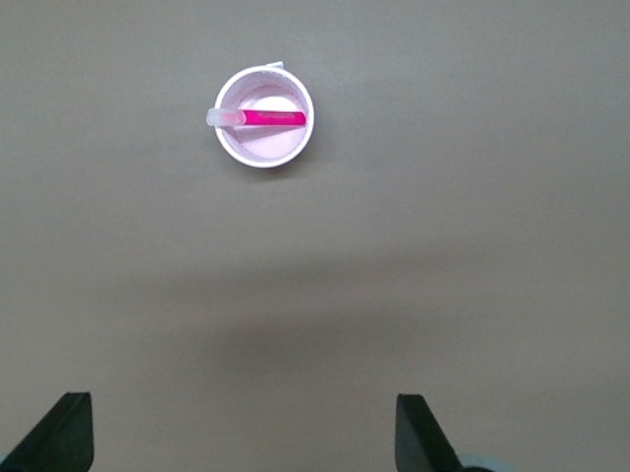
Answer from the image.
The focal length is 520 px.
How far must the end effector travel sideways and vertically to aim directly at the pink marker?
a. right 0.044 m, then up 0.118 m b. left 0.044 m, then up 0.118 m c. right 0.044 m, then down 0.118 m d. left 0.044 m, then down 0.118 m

b

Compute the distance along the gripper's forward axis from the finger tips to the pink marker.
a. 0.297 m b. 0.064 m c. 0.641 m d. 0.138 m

a

